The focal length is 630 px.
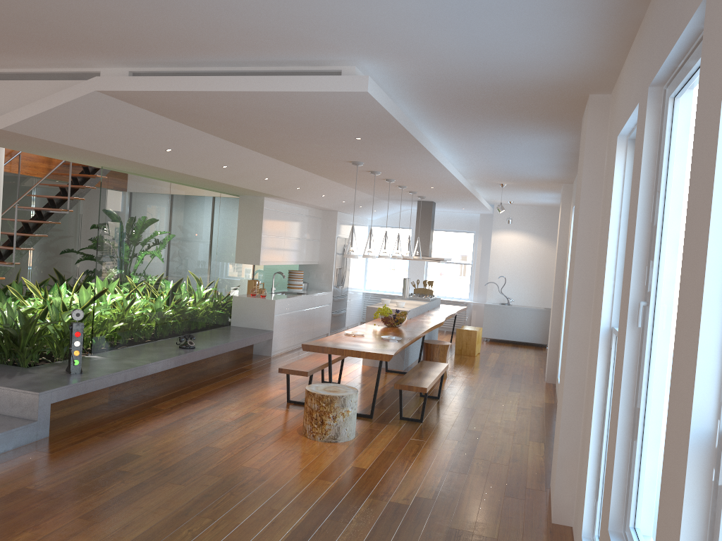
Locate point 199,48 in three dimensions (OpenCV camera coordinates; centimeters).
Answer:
(-91, -125, 351)

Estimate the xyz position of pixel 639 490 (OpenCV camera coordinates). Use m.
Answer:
(1.00, 0.79, 2.26)

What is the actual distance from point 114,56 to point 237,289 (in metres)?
5.67

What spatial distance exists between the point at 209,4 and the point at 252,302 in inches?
254

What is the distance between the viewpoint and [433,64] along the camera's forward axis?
3490 mm

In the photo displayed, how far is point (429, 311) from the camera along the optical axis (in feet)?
32.8

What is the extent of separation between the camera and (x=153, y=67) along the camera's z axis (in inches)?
157

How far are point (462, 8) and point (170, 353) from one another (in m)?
5.13

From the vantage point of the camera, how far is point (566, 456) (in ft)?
12.9

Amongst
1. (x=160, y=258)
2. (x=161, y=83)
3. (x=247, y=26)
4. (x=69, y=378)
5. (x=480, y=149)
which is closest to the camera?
(x=247, y=26)

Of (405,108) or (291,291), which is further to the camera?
(291,291)

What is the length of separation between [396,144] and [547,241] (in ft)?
25.6

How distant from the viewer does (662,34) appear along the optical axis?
2109mm

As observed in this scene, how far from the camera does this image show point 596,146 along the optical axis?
386 cm

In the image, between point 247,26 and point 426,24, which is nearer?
point 426,24

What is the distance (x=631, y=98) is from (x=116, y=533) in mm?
3425

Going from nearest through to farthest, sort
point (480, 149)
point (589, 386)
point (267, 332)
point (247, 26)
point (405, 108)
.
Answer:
1. point (247, 26)
2. point (589, 386)
3. point (405, 108)
4. point (480, 149)
5. point (267, 332)

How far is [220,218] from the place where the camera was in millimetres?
8569

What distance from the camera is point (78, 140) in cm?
474

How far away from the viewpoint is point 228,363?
8.19 metres

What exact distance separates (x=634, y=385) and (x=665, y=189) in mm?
735

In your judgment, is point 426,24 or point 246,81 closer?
point 426,24

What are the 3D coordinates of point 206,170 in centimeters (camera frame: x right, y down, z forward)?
(-159, -103, 642)
